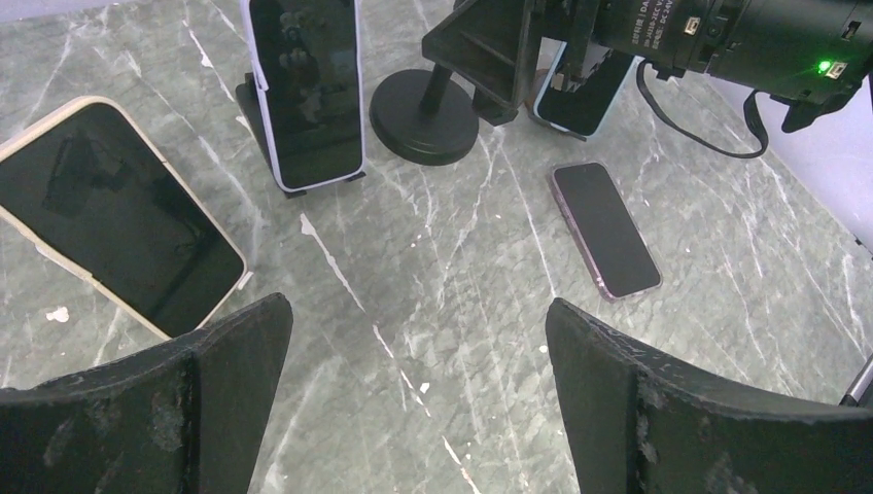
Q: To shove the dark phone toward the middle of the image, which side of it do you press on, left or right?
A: right
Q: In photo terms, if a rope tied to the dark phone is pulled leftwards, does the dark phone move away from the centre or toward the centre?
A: toward the centre
